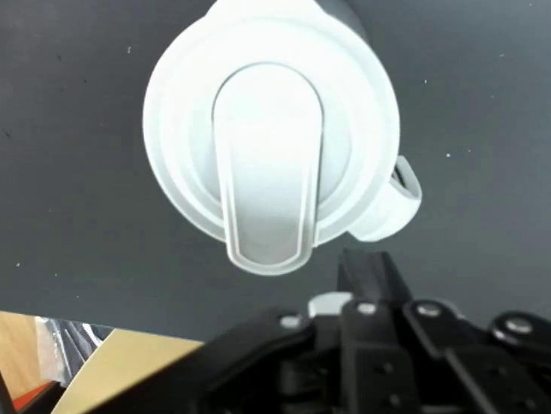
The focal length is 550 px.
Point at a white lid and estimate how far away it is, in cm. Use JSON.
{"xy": [269, 116], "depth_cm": 17.9}
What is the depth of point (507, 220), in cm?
43.8
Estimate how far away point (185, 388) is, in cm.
9.8
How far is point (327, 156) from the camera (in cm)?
18.5
